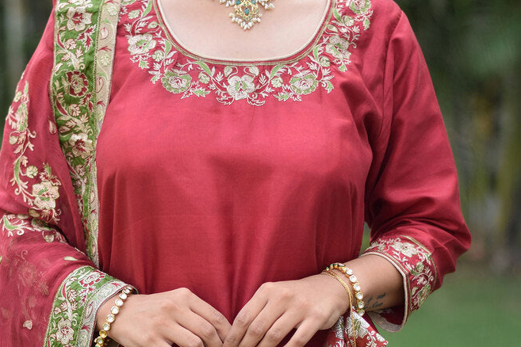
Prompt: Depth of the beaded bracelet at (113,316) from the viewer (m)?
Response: 1.506 m

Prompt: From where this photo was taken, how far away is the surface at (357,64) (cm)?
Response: 153.2 cm

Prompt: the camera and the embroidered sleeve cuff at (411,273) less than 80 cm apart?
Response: no

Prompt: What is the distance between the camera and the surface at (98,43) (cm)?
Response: 152.9 cm

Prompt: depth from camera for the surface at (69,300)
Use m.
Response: 1.528 m

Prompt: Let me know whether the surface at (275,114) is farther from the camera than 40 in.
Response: yes

